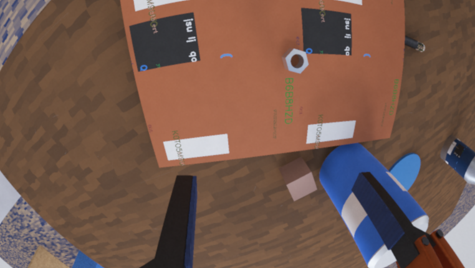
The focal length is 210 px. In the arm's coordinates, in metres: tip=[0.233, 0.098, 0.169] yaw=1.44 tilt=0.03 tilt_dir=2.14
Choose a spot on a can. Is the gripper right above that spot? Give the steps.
Can: at (339, 189)
Going straight down, the gripper lands at: (255, 122)
Offset right in the picture ~ 0.086 m
Offset up in the picture ~ -0.052 m
Picture right, in the arm's axes = (cos(yaw), sin(yaw)) = (cos(1.44), sin(1.44)) = (0.130, 0.991)
Picture up, in the arm's axes = (-sin(yaw), cos(yaw)) = (-0.991, 0.130)
Move = offset right * picture right + offset up * picture up = 0.086 * (0.130, 0.991) + (-0.052) * (-0.991, 0.130) = (0.063, 0.078) m
New position = tip + move = (0.233, 0.098) + (0.063, 0.078) = (0.296, 0.176) m
Length of the move = sqrt(0.063**2 + 0.078**2) = 0.100 m
Lined up (within 0.02 m)? 0.100 >= 0.02, so no
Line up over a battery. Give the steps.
Battery: at (414, 44)
Going straight down, the gripper lands at: (255, 122)
Offset right in the picture ~ 0.177 m
Offset up in the picture ~ 0.099 m
Picture right, in the arm's axes = (cos(yaw), sin(yaw)) = (cos(1.44), sin(1.44)) = (0.130, 0.991)
Picture up, in the arm's axes = (-sin(yaw), cos(yaw)) = (-0.991, 0.130)
Move = offset right * picture right + offset up * picture up = 0.177 * (0.130, 0.991) + 0.099 * (-0.991, 0.130) = (-0.075, 0.188) m
New position = tip + move = (0.233, 0.098) + (-0.075, 0.188) = (0.158, 0.286) m
Length of the move = sqrt((-0.075)**2 + 0.188**2) = 0.202 m
Lined up already (within 0.02 m)? 0.202 >= 0.02, so no
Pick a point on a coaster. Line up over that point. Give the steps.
Coaster: at (406, 169)
Going straight down, the gripper lands at: (255, 122)
Offset right in the picture ~ 0.261 m
Offset up in the picture ~ -0.068 m
Picture right, in the arm's axes = (cos(yaw), sin(yaw)) = (cos(1.44), sin(1.44)) = (0.130, 0.991)
Picture up, in the arm's axes = (-sin(yaw), cos(yaw)) = (-0.991, 0.130)
Move = offset right * picture right + offset up * picture up = 0.261 * (0.130, 0.991) + (-0.068) * (-0.991, 0.130) = (0.101, 0.250) m
New position = tip + move = (0.233, 0.098) + (0.101, 0.250) = (0.334, 0.348) m
Length of the move = sqrt(0.101**2 + 0.250**2) = 0.270 m
Lined up already (within 0.02 m)? 0.270 >= 0.02, so no
